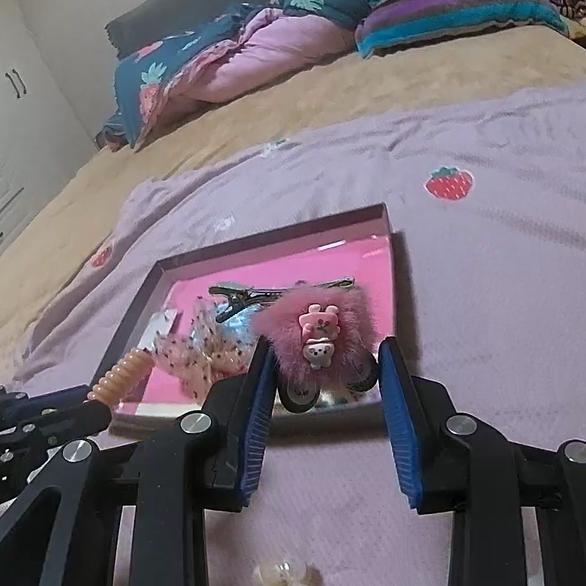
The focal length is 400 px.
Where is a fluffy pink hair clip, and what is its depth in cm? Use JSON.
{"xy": [318, 331], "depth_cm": 11.5}
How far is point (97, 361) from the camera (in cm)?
42.5
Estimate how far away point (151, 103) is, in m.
1.236
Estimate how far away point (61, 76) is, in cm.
225.1
